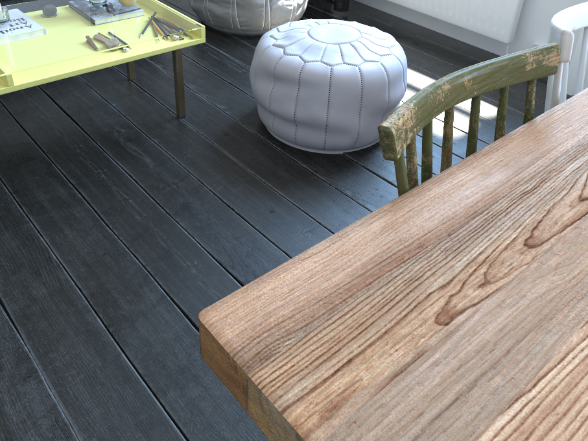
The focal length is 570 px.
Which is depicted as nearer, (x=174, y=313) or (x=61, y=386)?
(x=61, y=386)

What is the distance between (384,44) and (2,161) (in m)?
1.45

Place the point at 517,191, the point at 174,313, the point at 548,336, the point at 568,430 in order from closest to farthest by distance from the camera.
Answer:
the point at 568,430 < the point at 548,336 < the point at 517,191 < the point at 174,313

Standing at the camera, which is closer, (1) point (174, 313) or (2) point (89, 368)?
(2) point (89, 368)

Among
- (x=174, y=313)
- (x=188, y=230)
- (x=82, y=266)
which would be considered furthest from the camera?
(x=188, y=230)

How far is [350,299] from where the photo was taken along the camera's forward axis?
63cm

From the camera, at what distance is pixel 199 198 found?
6.25 ft

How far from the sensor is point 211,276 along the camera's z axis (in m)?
1.64

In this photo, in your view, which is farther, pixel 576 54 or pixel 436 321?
pixel 576 54

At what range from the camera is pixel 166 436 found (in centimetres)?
128

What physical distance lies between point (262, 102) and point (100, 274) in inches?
34.1

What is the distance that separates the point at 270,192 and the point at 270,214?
12cm

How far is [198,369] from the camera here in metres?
1.41

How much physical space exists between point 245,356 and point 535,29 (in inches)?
108

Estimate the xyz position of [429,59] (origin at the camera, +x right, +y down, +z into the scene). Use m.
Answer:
(0.71, -0.83, 2.88)

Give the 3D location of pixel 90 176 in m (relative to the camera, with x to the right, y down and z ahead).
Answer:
(-0.70, -0.15, 1.97)

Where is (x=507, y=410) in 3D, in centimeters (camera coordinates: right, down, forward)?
(19, 17, 54)

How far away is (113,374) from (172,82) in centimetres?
153

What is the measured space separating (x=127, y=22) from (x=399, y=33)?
29.2ft

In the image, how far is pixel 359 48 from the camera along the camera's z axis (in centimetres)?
202

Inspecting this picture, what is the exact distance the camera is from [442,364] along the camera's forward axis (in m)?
0.57

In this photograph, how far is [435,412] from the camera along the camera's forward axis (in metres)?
0.53

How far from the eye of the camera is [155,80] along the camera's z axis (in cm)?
255
